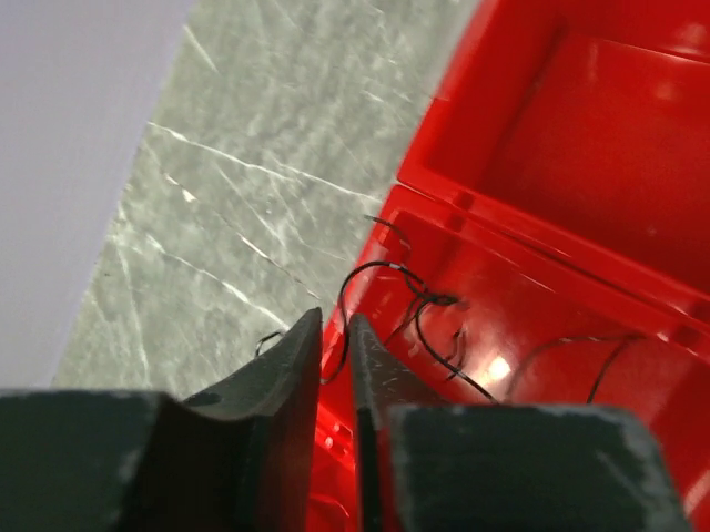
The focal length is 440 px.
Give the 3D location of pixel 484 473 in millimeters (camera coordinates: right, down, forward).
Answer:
(9, 15, 31)

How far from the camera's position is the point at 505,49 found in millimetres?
197

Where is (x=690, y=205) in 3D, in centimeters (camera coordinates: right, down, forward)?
(15.8, -3.0, 20.1)

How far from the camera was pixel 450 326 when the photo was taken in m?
0.26

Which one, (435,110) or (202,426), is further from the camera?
(435,110)

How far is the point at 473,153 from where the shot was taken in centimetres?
22.3

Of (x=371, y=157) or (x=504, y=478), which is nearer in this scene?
(x=504, y=478)

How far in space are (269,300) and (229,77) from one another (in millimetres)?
188

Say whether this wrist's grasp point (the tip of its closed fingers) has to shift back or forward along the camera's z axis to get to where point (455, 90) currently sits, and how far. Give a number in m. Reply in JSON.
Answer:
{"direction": "forward", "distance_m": 0.035}

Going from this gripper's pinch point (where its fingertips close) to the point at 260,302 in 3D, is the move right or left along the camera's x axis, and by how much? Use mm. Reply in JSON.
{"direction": "left", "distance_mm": 66}

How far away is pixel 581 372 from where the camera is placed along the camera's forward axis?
223 millimetres

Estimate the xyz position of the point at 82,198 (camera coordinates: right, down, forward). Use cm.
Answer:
(-25.6, -6.6, 40.7)

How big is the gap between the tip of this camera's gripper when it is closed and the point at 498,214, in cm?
7.7

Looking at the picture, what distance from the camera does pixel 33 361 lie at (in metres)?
0.47

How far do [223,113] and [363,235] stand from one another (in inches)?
6.66

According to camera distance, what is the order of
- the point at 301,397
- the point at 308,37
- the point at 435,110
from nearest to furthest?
1. the point at 301,397
2. the point at 435,110
3. the point at 308,37

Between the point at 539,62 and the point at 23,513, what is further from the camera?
the point at 539,62

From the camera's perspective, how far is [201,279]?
1.207ft

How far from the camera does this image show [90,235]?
431 millimetres

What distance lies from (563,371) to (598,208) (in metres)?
0.09

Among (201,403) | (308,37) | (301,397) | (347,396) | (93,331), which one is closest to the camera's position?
(201,403)

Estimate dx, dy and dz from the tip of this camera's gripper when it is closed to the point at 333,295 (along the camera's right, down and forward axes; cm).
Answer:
(-0.8, 0.1, 15.3)

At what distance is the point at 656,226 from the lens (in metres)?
0.21

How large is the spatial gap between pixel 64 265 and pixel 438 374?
1.266 ft

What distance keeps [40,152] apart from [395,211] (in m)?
0.34

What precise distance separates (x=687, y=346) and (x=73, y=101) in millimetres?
438

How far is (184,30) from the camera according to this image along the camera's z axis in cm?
38.3
